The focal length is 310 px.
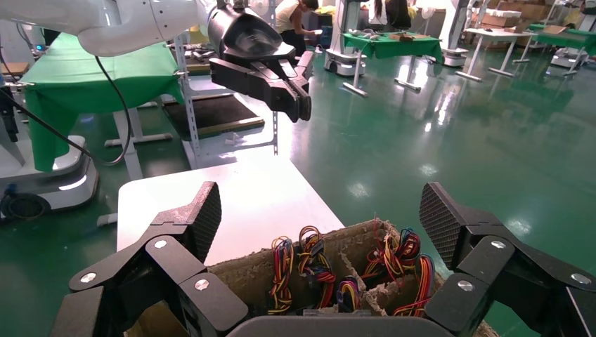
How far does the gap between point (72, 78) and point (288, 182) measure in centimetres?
97.3

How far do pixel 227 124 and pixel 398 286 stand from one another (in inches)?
61.23

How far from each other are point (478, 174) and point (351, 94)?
71.96 inches

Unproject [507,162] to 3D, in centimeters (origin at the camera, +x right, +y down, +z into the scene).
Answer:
(178.3, -8.2, 261.8)

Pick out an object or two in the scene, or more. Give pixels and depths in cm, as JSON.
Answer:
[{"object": "crate", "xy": [246, 276], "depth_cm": 41.7}]

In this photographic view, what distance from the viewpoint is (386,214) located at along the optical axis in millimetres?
1963

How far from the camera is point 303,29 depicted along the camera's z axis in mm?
4289

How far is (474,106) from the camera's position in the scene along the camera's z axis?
3.666m

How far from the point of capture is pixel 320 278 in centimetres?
39.9

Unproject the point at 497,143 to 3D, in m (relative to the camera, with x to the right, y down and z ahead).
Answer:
(1.881, -0.272, 2.902)

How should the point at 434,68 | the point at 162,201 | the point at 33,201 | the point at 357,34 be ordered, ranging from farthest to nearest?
1. the point at 434,68
2. the point at 357,34
3. the point at 33,201
4. the point at 162,201

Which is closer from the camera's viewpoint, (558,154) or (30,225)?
(30,225)

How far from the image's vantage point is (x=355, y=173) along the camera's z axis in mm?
2333

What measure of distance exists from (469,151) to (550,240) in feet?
3.512

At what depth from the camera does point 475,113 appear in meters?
3.475

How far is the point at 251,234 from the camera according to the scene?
0.821m

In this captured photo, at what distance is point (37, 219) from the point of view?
168.2 cm

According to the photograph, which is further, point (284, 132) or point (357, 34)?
point (357, 34)
